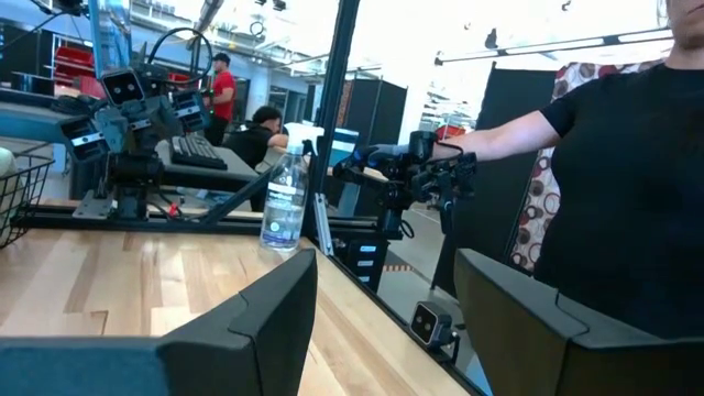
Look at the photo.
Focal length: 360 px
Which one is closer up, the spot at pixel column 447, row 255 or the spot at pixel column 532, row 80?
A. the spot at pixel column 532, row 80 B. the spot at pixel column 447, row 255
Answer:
A
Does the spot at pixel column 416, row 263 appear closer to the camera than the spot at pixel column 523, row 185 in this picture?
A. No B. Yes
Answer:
A
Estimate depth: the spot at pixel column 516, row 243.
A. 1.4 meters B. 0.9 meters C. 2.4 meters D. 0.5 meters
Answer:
C
